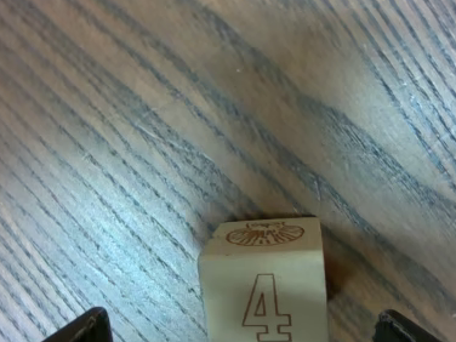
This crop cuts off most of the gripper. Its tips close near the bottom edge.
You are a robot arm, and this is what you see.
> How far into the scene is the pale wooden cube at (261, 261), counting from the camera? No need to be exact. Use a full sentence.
Measured from the camera, the pale wooden cube at (261, 261) is 9 centimetres away.
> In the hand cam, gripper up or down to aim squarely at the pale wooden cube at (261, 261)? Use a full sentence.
Per the wrist feed, pointing the jaws at the pale wooden cube at (261, 261) needs a move up.
